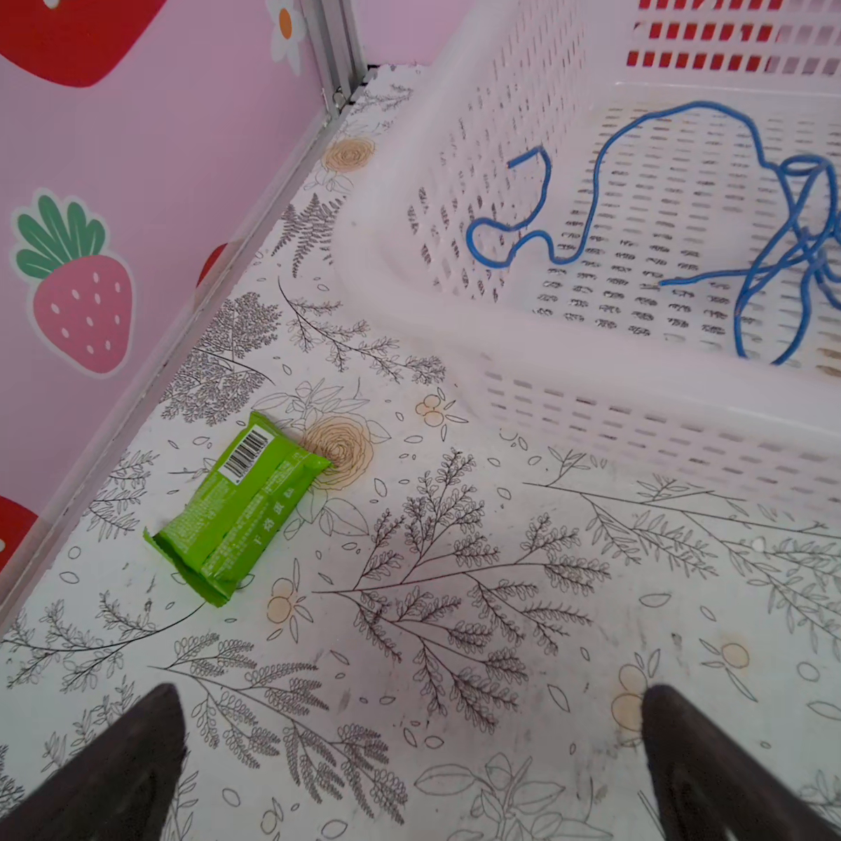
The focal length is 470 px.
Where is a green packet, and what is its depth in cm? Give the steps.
Location: (213, 541)
Endpoints: (204, 481), (273, 534)
Span in pixels = √((273 - 204)² + (534 - 481)²) = 87 px
True span ≈ 4.0 cm
Depth = focal length · true span / span in pixels = 470 · 4.0 / 87 = 21.6 cm
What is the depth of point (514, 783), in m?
0.16
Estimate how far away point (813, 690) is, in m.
0.16
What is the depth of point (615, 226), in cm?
26.7
